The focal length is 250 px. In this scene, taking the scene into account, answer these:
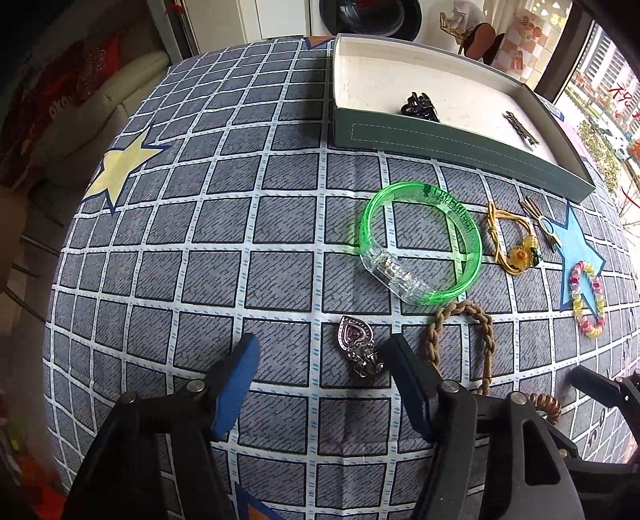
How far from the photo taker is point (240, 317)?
0.129 m

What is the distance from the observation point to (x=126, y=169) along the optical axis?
0.175 meters

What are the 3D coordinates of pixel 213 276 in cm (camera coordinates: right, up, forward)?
(-6.5, -0.2, 13.6)

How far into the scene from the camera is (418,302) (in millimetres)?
121

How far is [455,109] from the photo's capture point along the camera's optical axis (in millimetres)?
185

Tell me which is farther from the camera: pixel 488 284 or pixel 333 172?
pixel 333 172

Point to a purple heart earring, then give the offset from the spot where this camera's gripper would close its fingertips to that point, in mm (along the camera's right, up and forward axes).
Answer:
(355, 343), offset (17, -1, -8)

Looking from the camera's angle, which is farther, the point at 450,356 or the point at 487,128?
the point at 487,128

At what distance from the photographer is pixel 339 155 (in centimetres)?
16.3

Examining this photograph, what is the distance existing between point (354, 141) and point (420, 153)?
5.1 cm

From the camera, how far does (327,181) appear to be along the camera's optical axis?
155 millimetres

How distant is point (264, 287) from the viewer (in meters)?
0.134

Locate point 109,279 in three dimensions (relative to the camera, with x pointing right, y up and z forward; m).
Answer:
(-0.164, -0.005, 0.138)

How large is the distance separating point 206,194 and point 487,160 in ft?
0.715

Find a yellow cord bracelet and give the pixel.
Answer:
[516,239]

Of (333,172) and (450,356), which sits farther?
(333,172)

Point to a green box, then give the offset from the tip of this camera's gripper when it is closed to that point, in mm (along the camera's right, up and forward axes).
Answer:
(440,140), offset (84, 130, 13)

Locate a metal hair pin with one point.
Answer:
[520, 126]

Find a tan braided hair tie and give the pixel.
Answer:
(459,340)

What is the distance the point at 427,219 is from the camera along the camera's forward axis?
0.146 meters

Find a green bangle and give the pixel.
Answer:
(420, 244)

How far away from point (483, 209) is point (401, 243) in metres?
0.077

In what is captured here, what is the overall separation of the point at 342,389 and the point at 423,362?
47 mm
